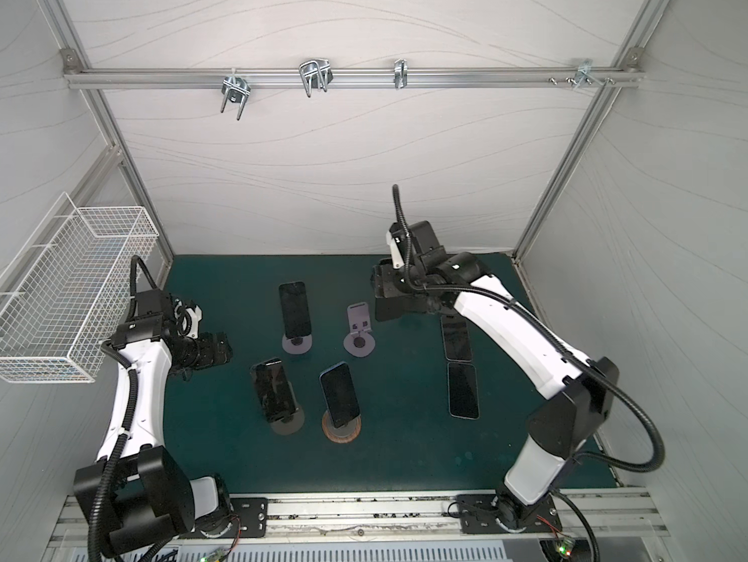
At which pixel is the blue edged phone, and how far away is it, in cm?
(337, 387), 78.4 cm
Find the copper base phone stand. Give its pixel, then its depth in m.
(347, 432), 0.863 m
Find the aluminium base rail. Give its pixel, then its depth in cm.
(583, 517), 73.1 cm
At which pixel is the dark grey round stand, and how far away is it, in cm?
(291, 425), 87.9 cm
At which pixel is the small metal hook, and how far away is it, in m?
(400, 77), 0.802 m
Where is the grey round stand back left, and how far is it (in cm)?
(301, 346), 102.4 cm
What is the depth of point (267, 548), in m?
0.723
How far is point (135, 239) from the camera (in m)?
0.738
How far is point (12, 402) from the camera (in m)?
0.626
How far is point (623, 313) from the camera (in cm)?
82.1
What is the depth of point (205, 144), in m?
0.962
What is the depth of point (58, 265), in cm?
72.1
